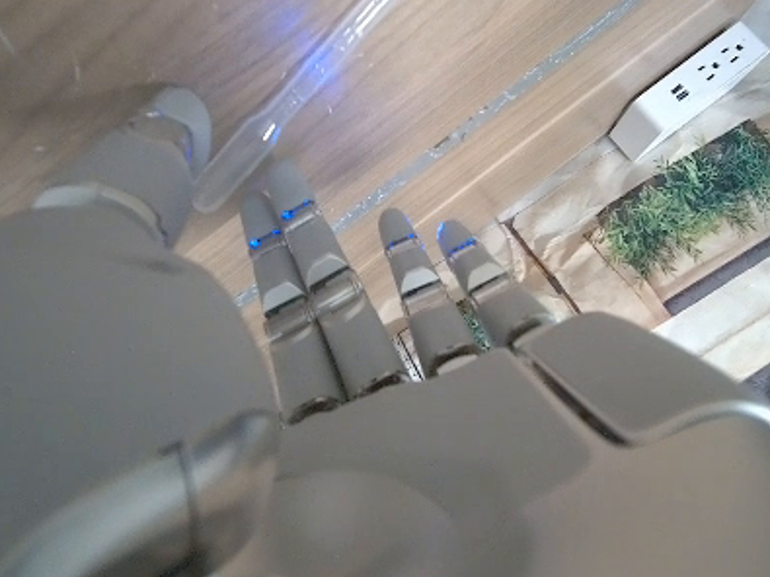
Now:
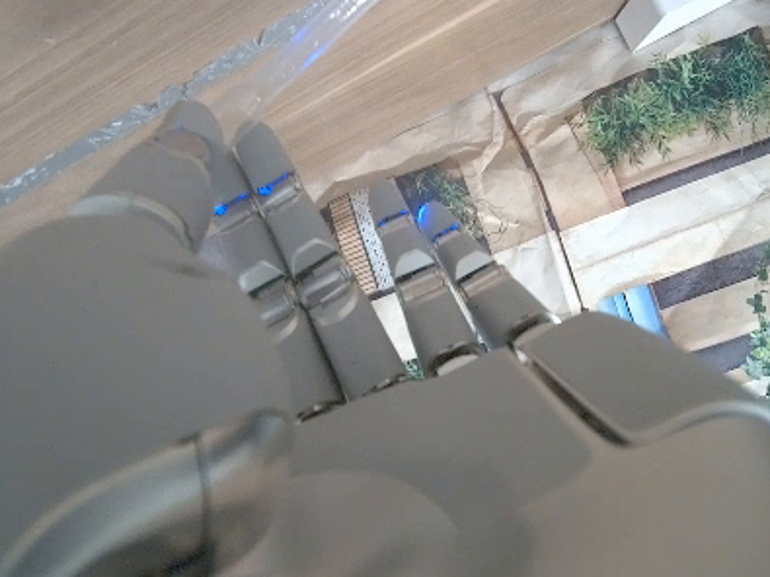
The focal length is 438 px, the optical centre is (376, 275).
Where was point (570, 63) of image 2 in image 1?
[574, 181]
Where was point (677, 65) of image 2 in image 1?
[681, 167]
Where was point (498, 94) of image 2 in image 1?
[509, 222]
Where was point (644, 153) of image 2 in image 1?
[675, 259]
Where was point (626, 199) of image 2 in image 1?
[670, 310]
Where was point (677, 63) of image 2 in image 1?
[681, 165]
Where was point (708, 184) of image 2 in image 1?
[748, 278]
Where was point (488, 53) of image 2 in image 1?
[498, 194]
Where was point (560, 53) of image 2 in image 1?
[563, 174]
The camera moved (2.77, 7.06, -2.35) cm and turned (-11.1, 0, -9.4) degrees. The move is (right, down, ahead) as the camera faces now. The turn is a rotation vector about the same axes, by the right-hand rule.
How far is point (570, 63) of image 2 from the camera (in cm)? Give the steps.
Same point in image 1: (574, 181)
Lens distortion: small, but non-square pixels can throw off triangulation
Depth by eye ≈ 50.9 cm
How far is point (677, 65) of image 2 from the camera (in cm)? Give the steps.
Same point in image 1: (681, 167)
Lens distortion: small, but non-square pixels can throw off triangulation
Depth by eye ≈ 49.0 cm
